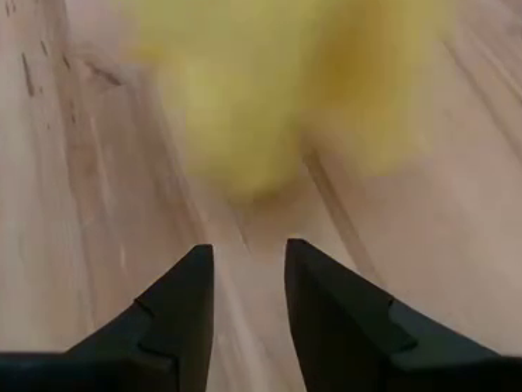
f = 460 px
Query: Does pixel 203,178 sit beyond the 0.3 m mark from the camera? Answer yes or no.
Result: no
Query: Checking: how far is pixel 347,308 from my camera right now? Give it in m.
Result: 0.074 m
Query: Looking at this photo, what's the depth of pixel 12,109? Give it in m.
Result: 0.235 m
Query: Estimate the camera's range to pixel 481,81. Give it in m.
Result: 0.198 m
